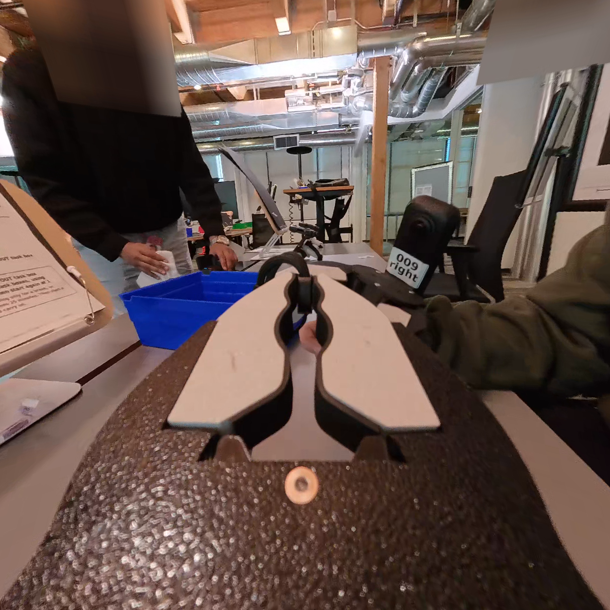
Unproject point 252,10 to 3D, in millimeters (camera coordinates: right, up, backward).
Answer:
(-668, 3696, -3313)

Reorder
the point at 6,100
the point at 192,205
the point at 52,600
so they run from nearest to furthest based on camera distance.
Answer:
the point at 52,600
the point at 6,100
the point at 192,205

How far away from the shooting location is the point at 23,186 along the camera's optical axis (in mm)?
4598

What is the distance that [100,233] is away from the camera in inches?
29.01

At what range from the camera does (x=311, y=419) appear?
309 mm

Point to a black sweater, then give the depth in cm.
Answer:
(114,186), 76.7 cm

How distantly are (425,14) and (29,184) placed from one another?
4.396 metres

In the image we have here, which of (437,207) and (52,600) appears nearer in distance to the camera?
(52,600)

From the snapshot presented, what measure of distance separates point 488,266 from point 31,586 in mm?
1549

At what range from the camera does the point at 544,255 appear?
92.8 centimetres

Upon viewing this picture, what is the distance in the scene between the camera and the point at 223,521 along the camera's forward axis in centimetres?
4.5

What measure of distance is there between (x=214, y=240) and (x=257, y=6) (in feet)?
13.911

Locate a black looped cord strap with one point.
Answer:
[304, 290]

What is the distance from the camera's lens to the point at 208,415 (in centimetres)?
6.5

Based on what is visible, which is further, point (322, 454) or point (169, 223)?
point (169, 223)

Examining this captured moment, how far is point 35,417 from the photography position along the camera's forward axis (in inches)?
12.85

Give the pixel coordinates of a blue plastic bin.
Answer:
[190, 301]

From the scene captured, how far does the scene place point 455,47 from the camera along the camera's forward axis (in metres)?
2.735

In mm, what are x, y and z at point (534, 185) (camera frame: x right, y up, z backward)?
(727, 380, -859)

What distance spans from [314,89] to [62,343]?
5.966 m
